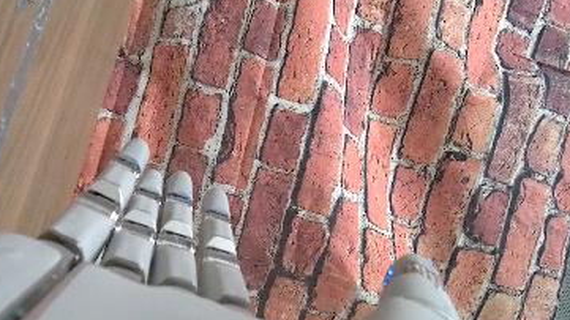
Question: what is distance of the spot at x=315, y=213 to the camera
Roughly is fine.
Answer: approximately 56 cm

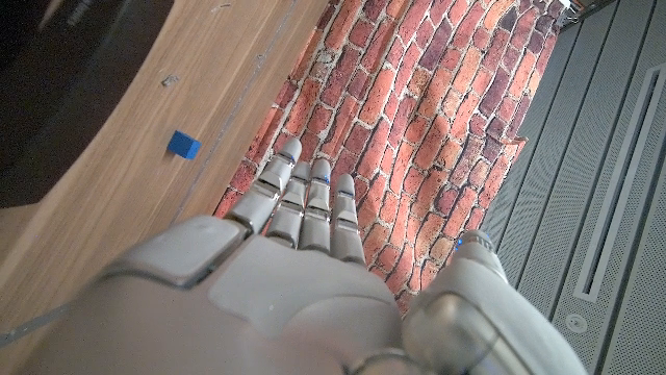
Question: what is distance of the spot at x=382, y=139 to the camera
Roughly is fine.
Answer: approximately 77 cm

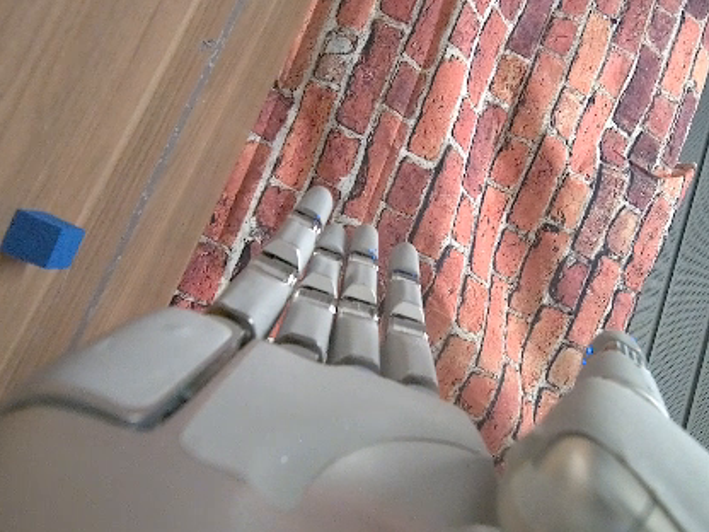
Question: what is distance of the spot at x=101, y=312 to the camera
Roughly is fine.
Answer: approximately 41 cm

